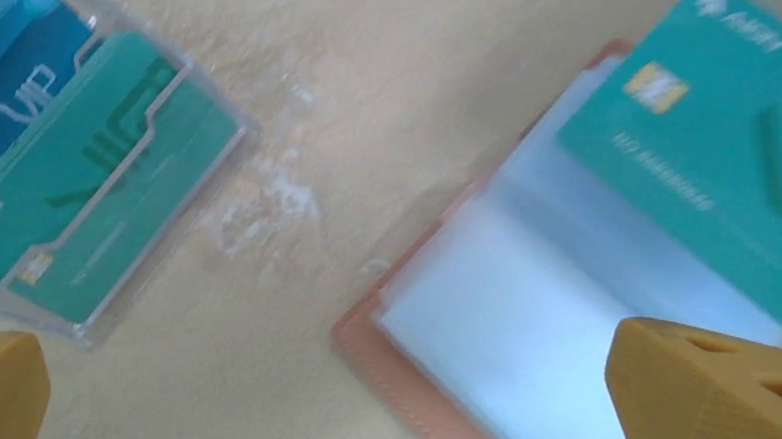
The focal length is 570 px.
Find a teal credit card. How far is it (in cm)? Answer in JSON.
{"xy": [57, 221], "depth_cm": 19.2}
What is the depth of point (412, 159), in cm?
21.9
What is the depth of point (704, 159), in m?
0.14
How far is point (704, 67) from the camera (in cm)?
13.9
